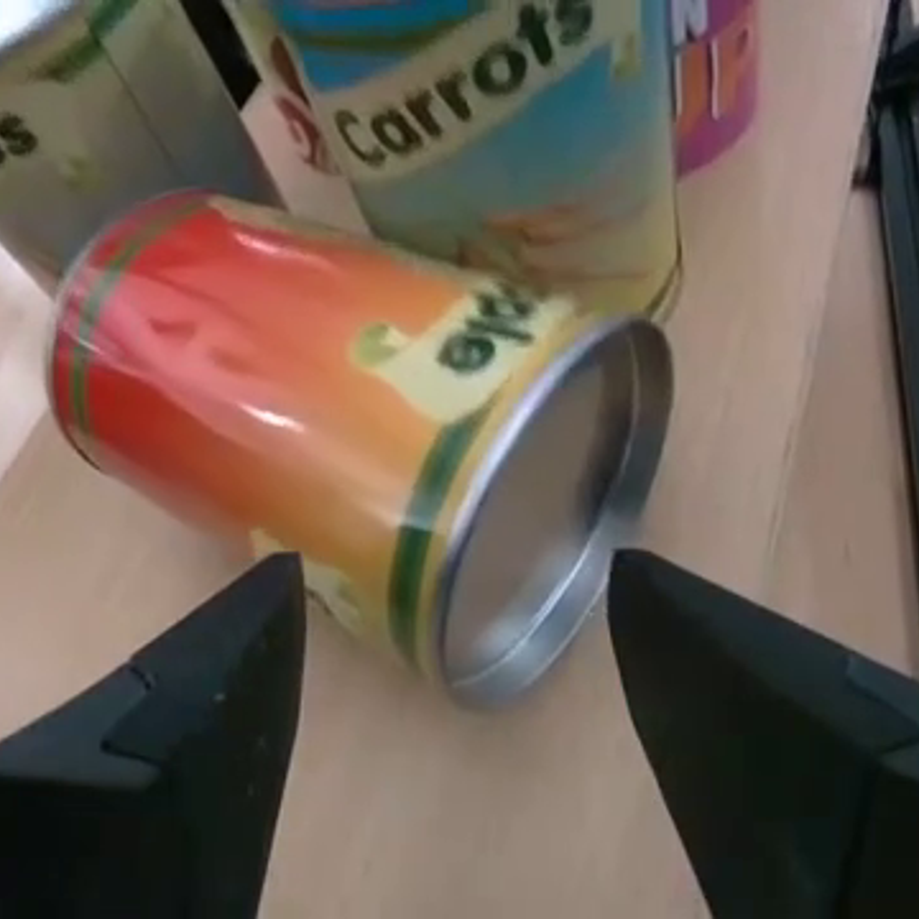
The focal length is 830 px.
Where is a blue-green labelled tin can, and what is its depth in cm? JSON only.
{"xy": [491, 103], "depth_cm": 13.2}
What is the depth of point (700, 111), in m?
0.198
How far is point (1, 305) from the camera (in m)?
0.546
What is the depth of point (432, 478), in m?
0.116
